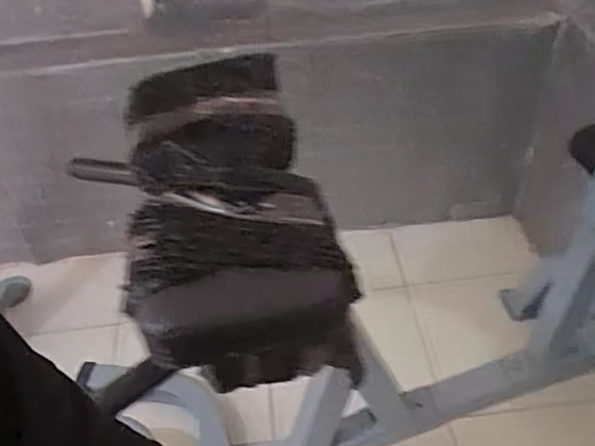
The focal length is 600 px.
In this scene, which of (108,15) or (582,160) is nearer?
(582,160)

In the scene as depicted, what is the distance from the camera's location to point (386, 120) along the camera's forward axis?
1603 millimetres

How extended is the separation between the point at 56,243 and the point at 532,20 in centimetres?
138.7

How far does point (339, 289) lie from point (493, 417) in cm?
97.4

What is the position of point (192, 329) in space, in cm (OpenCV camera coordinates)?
(-10.1, 10.3, 57.4)

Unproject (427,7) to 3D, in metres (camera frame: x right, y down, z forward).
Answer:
(0.309, -0.512, 1.438)

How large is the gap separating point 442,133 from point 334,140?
29.3cm

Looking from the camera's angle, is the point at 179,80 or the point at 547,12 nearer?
the point at 179,80

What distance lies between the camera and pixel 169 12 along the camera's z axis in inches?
55.25

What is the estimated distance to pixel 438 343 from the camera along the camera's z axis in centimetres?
156.3

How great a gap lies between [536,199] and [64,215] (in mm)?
1319

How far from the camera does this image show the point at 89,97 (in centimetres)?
144.1

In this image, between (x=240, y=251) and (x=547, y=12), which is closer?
(x=240, y=251)

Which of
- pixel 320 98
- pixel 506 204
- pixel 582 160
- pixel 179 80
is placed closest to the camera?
pixel 179 80

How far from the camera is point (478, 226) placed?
1.737 meters

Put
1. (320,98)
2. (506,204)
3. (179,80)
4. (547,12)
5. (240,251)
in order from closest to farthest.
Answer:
(240,251), (179,80), (547,12), (320,98), (506,204)

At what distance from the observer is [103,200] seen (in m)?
1.639

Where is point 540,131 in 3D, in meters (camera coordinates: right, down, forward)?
(0.618, -0.234, 1.546)

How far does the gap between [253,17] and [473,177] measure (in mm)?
745

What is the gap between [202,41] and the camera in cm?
142.9

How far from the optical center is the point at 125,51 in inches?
55.71

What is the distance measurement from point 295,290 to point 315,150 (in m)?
1.098

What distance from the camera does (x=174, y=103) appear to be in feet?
2.647
